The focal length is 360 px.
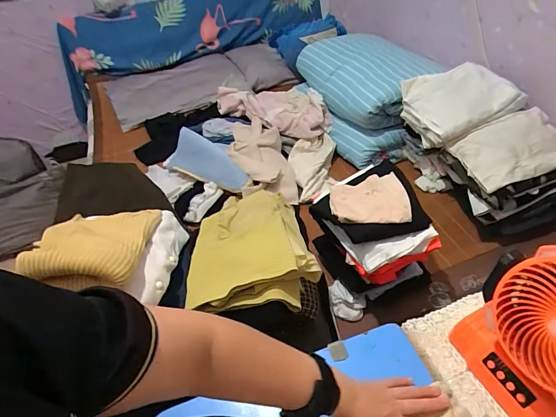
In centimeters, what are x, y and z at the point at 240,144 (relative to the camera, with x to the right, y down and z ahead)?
(-14.7, -25.4, 142.2)

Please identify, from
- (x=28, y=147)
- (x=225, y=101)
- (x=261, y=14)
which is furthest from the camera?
(x=261, y=14)

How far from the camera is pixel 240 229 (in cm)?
72.5

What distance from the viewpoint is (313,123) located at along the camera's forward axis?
1.479 m

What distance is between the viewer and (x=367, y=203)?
86.8 cm

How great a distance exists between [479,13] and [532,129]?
510 millimetres

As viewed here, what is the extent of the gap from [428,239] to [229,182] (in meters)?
0.845

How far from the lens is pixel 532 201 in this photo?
3.254 ft

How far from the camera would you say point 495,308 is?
442 millimetres

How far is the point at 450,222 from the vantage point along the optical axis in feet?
3.919

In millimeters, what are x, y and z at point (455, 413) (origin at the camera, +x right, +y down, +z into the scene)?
(237, 273, 468)

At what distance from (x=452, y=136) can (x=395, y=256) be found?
0.479m

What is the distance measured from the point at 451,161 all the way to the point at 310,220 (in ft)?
1.660

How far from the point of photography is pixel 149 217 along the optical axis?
77.8 cm

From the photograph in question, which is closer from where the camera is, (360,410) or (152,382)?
(152,382)

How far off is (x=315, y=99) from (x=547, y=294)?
4.079ft

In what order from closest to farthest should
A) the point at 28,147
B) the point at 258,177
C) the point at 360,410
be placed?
the point at 360,410 → the point at 258,177 → the point at 28,147

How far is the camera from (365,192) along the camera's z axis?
0.903 meters

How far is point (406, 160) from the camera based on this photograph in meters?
1.395

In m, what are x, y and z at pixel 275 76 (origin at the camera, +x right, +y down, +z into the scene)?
(-0.015, -0.762, 2.062)

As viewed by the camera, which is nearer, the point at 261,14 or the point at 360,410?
the point at 360,410

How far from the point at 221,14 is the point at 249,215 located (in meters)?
1.699

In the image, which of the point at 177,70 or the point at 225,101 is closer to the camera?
the point at 225,101
